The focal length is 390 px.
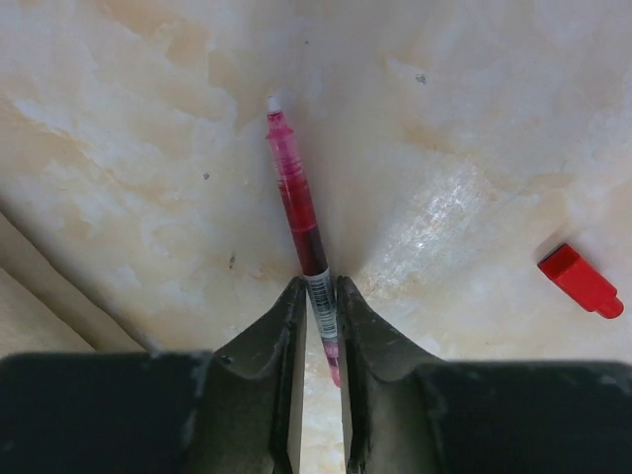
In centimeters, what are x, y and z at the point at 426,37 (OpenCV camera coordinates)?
(3.1, -5.9, 11.2)

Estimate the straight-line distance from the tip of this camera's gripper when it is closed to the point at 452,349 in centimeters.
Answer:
6.4

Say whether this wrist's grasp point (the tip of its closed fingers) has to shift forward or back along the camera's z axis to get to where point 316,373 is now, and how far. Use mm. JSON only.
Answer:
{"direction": "forward", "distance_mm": 23}

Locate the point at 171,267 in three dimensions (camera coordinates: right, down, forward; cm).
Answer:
(-5.8, 1.1, 14.9)

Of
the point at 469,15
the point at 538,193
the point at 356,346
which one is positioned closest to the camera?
the point at 356,346

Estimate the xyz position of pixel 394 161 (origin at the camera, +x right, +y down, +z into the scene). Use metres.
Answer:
(0.025, -0.025, 0.129)

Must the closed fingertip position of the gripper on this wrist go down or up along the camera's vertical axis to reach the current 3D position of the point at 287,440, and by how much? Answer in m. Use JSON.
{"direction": "down", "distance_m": 0.018}

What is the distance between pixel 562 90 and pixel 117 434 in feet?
0.460

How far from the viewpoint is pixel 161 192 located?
135 millimetres

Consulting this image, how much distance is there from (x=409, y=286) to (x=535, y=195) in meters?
0.056

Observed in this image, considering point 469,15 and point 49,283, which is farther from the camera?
point 49,283

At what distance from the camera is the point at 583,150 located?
126 mm

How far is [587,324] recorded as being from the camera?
15.8 centimetres

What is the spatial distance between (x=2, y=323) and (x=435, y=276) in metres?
0.152

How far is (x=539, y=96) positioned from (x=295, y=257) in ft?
0.318

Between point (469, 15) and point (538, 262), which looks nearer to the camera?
point (469, 15)

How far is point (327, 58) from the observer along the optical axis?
11.5 centimetres

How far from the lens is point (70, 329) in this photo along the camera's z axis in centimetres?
13.6

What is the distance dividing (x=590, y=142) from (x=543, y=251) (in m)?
0.041

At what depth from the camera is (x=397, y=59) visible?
115 millimetres

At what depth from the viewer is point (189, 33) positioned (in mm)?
113

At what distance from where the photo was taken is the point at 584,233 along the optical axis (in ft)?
0.458

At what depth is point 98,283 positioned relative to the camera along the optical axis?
15.2 cm

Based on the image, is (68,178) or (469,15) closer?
(469,15)

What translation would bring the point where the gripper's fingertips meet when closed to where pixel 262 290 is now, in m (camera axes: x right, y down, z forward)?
(-0.024, 0.002, 0.004)

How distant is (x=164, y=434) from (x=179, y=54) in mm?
115

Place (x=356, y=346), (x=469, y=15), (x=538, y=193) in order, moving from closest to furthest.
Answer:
(x=356, y=346) → (x=469, y=15) → (x=538, y=193)
